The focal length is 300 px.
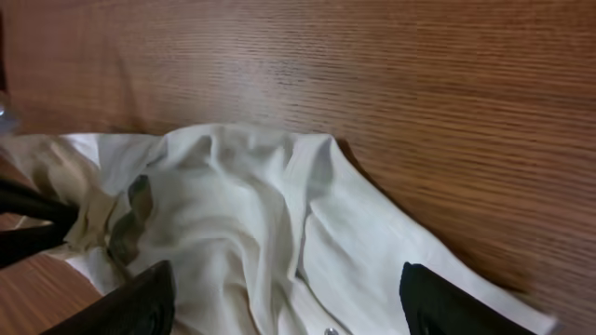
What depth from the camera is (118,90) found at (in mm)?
256

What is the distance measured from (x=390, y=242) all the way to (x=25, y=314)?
0.400 m

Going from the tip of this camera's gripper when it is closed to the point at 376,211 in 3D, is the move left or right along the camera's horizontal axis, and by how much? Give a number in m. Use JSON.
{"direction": "right", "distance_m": 0.042}

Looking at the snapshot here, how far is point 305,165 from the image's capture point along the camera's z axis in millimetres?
174

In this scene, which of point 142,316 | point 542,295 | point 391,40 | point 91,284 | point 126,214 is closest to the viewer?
point 142,316

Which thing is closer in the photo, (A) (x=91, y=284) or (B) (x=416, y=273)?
(B) (x=416, y=273)

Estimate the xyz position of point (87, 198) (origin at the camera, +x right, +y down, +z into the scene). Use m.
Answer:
(-0.172, 0.027, 0.248)

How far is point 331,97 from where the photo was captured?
0.168m

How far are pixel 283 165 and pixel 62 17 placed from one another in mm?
297

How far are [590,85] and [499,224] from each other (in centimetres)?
6.5

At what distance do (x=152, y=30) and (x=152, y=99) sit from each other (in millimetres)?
56

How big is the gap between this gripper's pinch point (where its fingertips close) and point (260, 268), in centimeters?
9.9

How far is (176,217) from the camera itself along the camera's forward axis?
222 millimetres

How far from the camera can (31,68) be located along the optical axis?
0.328 metres

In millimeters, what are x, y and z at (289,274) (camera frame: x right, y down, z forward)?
(-4, 64, 178)

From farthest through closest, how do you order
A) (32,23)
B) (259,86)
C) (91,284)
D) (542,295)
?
1. (32,23)
2. (91,284)
3. (259,86)
4. (542,295)

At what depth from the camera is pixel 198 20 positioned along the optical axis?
21.5 centimetres

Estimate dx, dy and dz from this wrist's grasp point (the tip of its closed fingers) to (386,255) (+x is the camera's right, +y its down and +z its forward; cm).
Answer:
(4.6, 1.0, 5.8)

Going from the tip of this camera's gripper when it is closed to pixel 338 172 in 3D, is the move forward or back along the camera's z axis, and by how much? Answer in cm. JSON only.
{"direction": "forward", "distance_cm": 7.1}

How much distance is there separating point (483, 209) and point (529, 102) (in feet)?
0.162

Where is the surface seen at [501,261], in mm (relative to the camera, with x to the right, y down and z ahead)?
(90, 42, 130)

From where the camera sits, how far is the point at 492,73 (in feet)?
0.438

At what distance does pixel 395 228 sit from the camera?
151 millimetres

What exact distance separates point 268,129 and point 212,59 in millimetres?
69

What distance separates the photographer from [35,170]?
0.836 ft

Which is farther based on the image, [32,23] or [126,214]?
[32,23]

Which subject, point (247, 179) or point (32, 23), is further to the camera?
point (32, 23)
